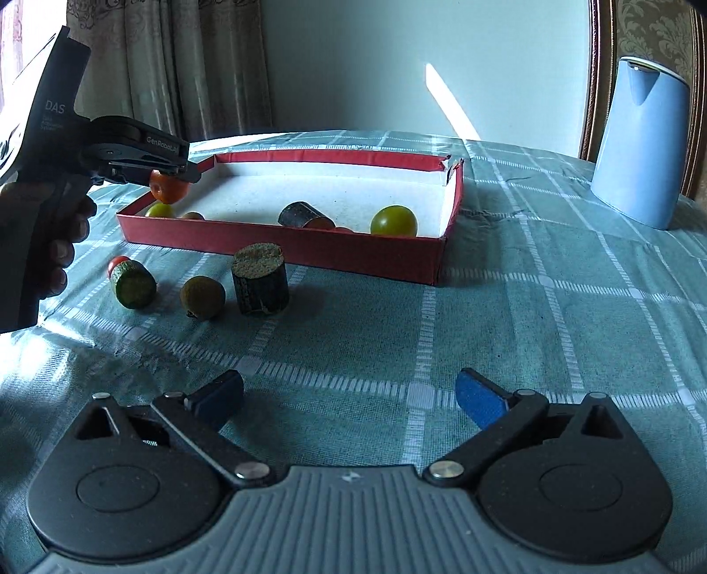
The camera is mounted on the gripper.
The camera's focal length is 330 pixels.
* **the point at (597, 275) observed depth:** 22 centimetres
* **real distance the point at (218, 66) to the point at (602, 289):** 137 centimetres
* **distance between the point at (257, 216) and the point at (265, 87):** 121 centimetres
